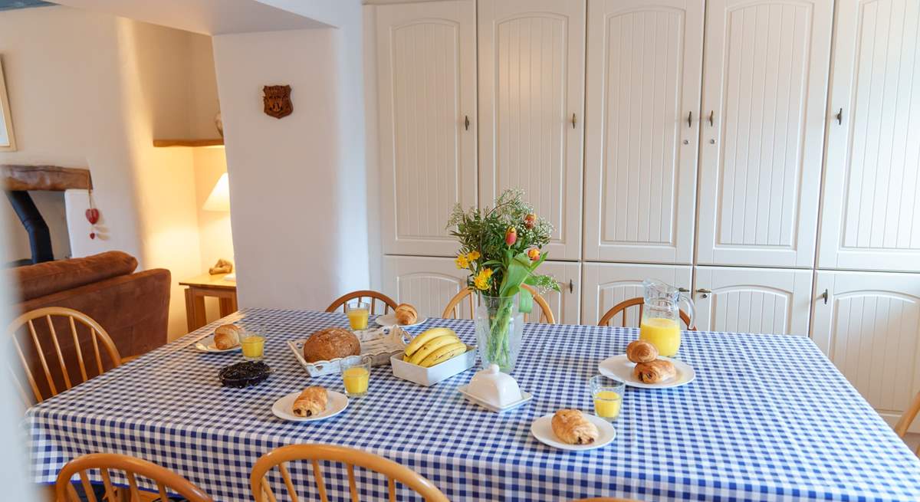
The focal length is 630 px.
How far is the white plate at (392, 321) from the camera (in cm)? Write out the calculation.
Edge pixels: (375, 319), (426, 321)
Actual size ≈ 17.4 cm
Size in the image = √((426 - 375)² + (321 - 319)²) = 51 px
Depth = focal length × actual size / size in the image = 630 × 17.4 / 51 = 214.9 cm
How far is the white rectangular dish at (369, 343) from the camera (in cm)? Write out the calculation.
Edge pixels: (294, 355), (409, 337)
Actual size ≈ 34.5 cm
Size in the image = √((409 - 294)² + (355 - 337)²) = 116 px
Depth = focal length × actual size / size in the image = 630 × 34.5 / 116 = 187.4 cm
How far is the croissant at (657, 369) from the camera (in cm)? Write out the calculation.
Edge pixels: (632, 375), (676, 369)
Actual size ≈ 11.1 cm
Size in the image = √((676 - 632)² + (375 - 369)²) = 44 px
Depth = focal length × actual size / size in the image = 630 × 11.1 / 44 = 158.9 cm
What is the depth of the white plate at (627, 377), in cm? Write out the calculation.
Edge pixels: (597, 368), (695, 377)
Actual size ≈ 26.2 cm
Size in the image = √((695 - 597)² + (377 - 368)²) = 98 px
Depth = focal length × actual size / size in the image = 630 × 26.2 / 98 = 168.4 cm
